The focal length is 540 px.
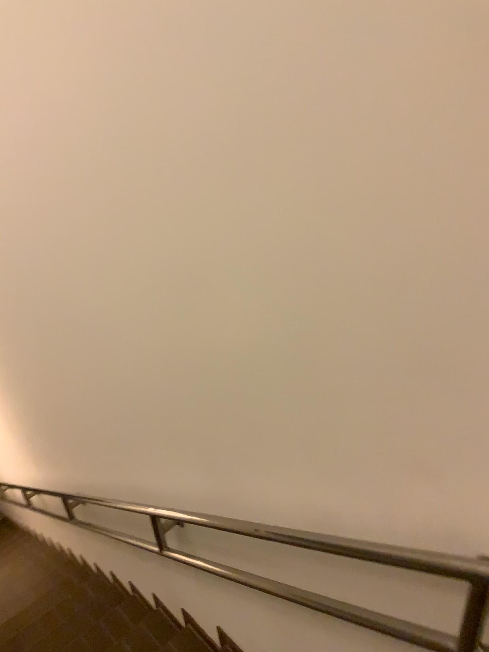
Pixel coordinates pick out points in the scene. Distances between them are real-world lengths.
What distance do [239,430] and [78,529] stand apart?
8.73ft

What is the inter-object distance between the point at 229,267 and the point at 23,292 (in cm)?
149

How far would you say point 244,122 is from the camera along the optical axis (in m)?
0.86

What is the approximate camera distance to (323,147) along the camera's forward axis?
763 millimetres

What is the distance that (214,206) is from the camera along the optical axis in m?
1.01

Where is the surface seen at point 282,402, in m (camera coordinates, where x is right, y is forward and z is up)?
(0.08, 1.11, -0.17)

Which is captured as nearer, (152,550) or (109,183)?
(109,183)

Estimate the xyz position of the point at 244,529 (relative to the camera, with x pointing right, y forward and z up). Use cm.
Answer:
(0, 147, -57)

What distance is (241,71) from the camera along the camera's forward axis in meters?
0.82

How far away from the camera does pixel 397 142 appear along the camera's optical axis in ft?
2.20

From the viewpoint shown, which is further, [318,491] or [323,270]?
[318,491]

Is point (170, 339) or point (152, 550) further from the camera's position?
point (152, 550)

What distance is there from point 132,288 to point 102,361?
0.51 metres

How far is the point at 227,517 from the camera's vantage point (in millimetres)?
1579

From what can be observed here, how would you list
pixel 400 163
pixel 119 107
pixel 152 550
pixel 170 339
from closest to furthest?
pixel 400 163
pixel 119 107
pixel 170 339
pixel 152 550

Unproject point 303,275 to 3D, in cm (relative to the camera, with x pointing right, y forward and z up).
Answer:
(10, 90, 7)

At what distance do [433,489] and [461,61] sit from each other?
0.63 m

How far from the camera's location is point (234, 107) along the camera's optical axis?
0.86m

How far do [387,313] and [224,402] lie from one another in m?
0.60

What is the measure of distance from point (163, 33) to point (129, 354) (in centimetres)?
94

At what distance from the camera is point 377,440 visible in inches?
37.0

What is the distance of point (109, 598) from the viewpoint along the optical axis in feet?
10.1

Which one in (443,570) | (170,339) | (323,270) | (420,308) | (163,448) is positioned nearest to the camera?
(420,308)
